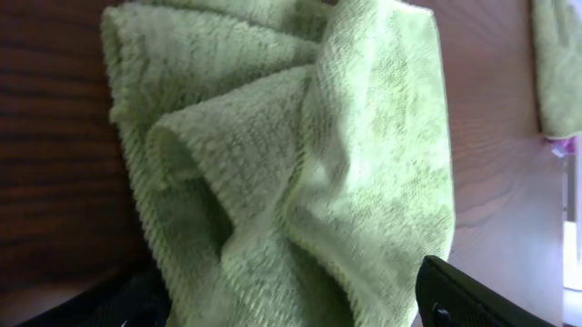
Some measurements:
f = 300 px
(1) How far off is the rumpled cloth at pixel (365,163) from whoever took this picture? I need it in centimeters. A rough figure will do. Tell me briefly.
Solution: Estimated at 13 cm.
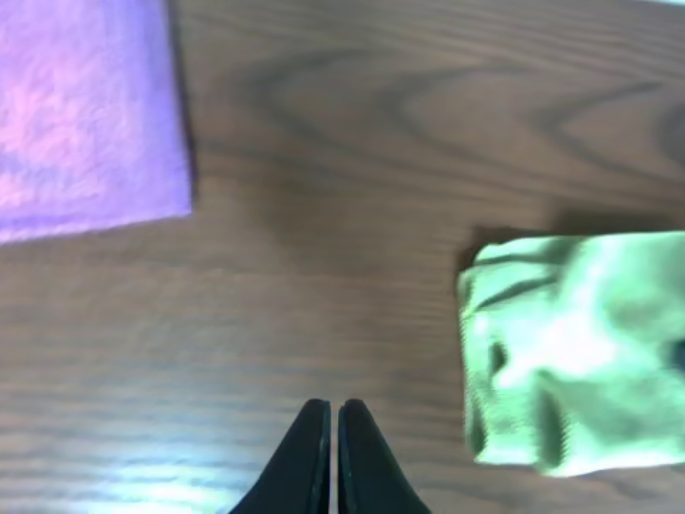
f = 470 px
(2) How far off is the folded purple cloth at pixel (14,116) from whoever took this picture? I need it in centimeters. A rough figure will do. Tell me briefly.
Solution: Estimated at 23 cm.
